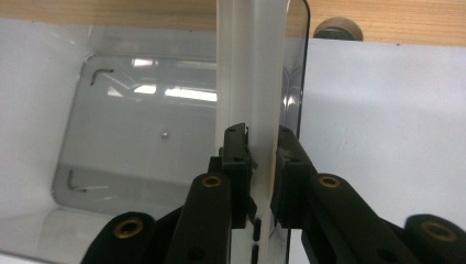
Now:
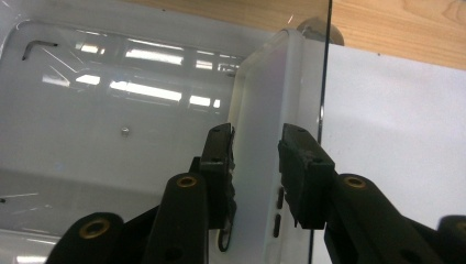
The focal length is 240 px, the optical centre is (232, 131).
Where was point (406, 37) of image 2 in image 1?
[435, 21]
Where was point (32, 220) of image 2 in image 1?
[106, 206]
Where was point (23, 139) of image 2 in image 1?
[96, 145]
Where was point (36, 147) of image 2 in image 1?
[105, 151]
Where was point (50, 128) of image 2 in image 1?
[113, 136]
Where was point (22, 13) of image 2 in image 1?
[90, 50]
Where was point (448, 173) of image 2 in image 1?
out of view
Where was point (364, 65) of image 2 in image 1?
[382, 57]
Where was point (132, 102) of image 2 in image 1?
[171, 111]
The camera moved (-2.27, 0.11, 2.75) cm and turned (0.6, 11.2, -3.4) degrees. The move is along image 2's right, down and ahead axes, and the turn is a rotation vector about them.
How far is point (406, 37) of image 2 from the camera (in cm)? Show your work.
Match in image 1: (435, 21)
Lens distortion: small
Corrected for the turn = (435, 21) rotated by (-0.6, -11.2, 3.4) degrees = (370, 47)
Shift in x = 370 - 406 = -36 px
Pixels from centre = 370 - 232 = 138 px
Depth = (focal length * move right - pixels from centre * move ahead) / shift = (240 * (-2.27) - 138 * 2.75) / (-36) = (-544.8 - 379.5) / (-36) = -924.3 / (-36) = 25.7 cm
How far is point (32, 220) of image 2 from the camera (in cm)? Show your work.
Match in image 1: (106, 206)
Lens distortion: small
Corrected for the turn = (106, 206) rotated by (-0.6, -11.2, 3.4) degrees = (32, 209)
Shift in y = 209 - 220 = -11 px
Pixels from centre = 209 - 131 = 78 px
Depth = (focal length * move down - pixels from centre * move ahead) / shift = (240 * 0.11 - 78 * 2.75) / (-11) = (26.4 - 214.5) / (-11) = -188.1 / (-11) = 17.1 cm
